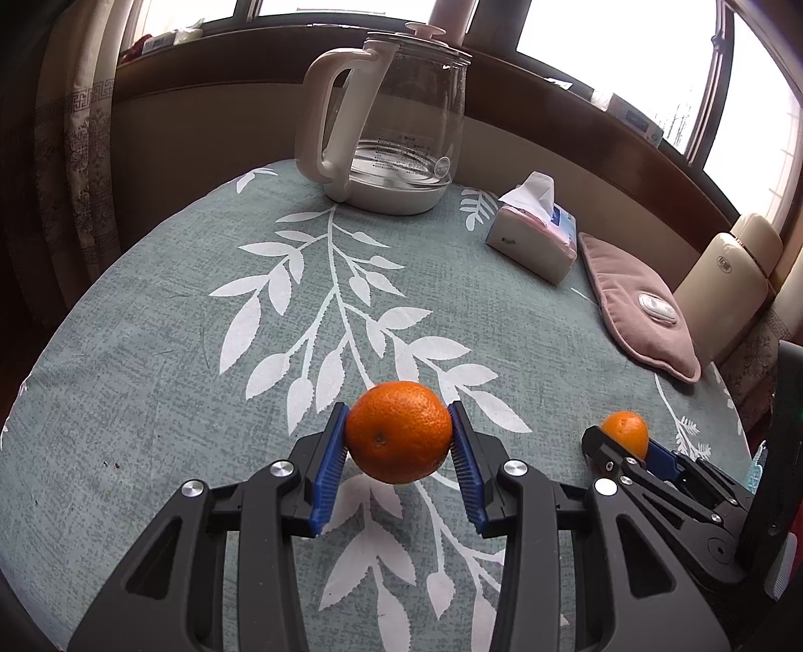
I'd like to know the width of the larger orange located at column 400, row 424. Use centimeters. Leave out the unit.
3.7

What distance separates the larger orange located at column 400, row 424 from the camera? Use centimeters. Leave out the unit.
9.7

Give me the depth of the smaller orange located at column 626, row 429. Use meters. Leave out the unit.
0.144

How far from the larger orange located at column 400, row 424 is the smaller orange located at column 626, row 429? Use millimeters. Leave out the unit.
149

